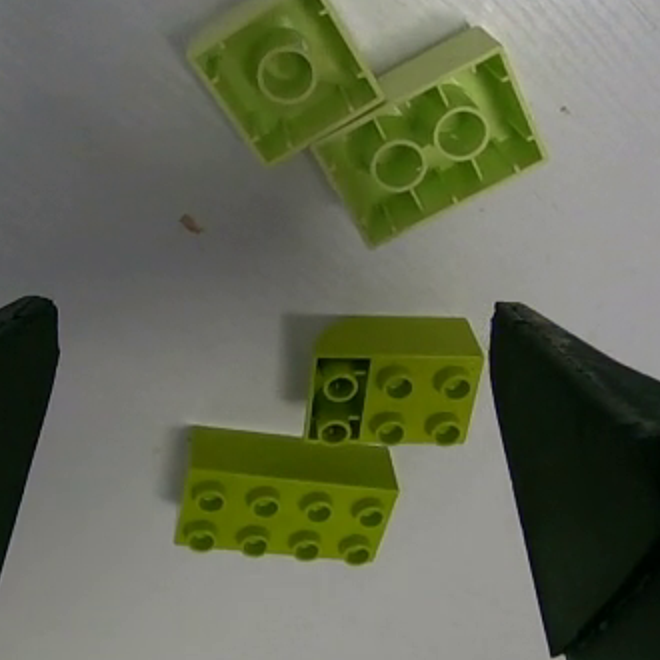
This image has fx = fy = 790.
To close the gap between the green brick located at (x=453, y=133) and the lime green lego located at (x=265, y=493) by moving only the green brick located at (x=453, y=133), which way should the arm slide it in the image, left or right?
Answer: Left
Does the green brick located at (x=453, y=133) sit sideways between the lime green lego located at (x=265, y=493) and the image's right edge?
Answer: Yes
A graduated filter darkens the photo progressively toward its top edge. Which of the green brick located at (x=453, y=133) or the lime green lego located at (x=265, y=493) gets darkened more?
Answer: The green brick
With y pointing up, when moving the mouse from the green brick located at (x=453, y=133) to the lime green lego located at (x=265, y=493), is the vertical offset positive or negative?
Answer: Negative
